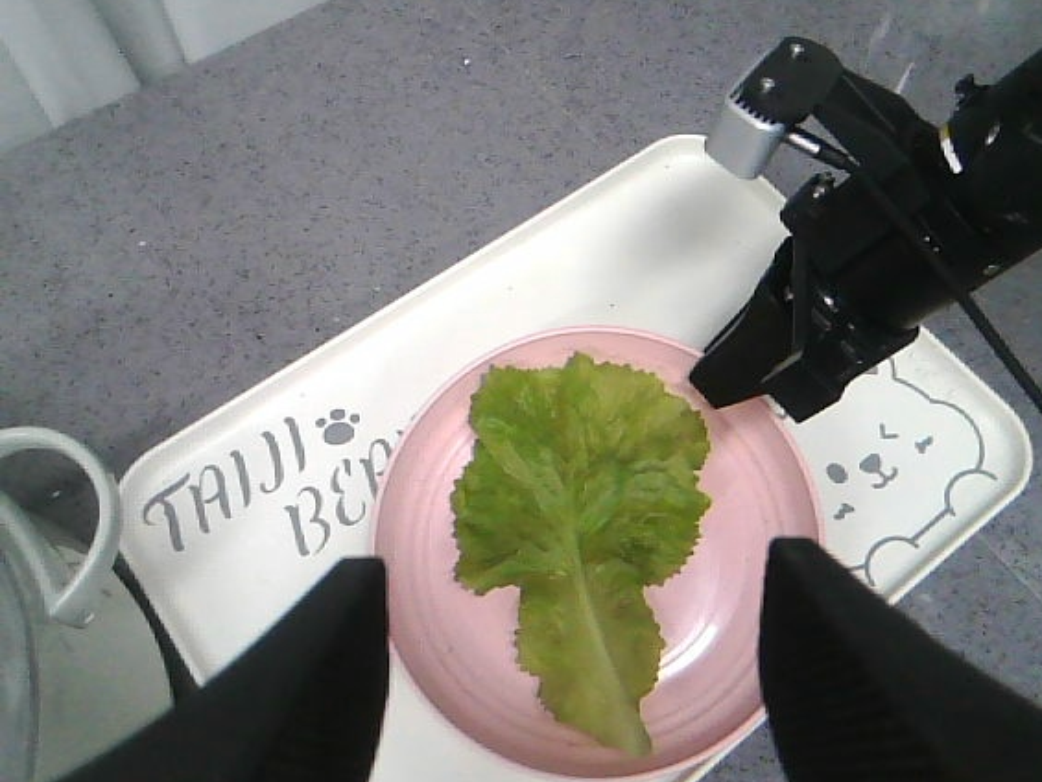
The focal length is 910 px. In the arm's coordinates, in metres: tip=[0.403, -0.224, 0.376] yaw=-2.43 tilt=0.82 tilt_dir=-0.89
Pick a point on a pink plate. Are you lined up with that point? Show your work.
Pink plate: at (452, 633)
Where the gripper would land if lowered vertically: (534, 742)
Error right in the image ≈ -0.038 m
Error up in the image ≈ 0.046 m
Image right, in the arm's axes = (cos(yaw), sin(yaw)) = (cos(-2.43), sin(-2.43)) = (-0.757, -0.653)
Image up, in the arm's axes = (-sin(yaw), cos(yaw)) = (0.653, -0.757)
Move = error right × image right + error up × image up = -0.038 × (-0.757, -0.653) + 0.046 × (0.653, -0.757) = (0.059, -0.010) m
New position = tip + move = (0.403, -0.224) + (0.059, -0.010) = (0.462, -0.234) m
Distance to move = √(0.059² + (-0.010)²) = 0.060 m
Lined up (within 0.02 m)? 0.060 ≥ 0.02, so no
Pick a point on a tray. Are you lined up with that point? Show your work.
Tray: at (248, 504)
Where the gripper would land if lowered vertically: (534, 742)
Error right in the image ≈ -0.137 m
Error up in the image ≈ 0.105 m
Image right, in the arm's axes = (cos(yaw), sin(yaw)) = (cos(-2.43), sin(-2.43)) = (-0.757, -0.653)
Image up, in the arm's axes = (-sin(yaw), cos(yaw)) = (0.653, -0.757)
Move = error right × image right + error up × image up = -0.137 × (-0.757, -0.653) + 0.105 × (0.653, -0.757) = (0.172, 0.010) m
New position = tip + move = (0.403, -0.224) + (0.172, 0.010) = (0.575, -0.214) m
Distance to move = √(0.172² + 0.010²) = 0.172 m
Lined up (within 0.02 m)? 0.172 ≥ 0.02, so no
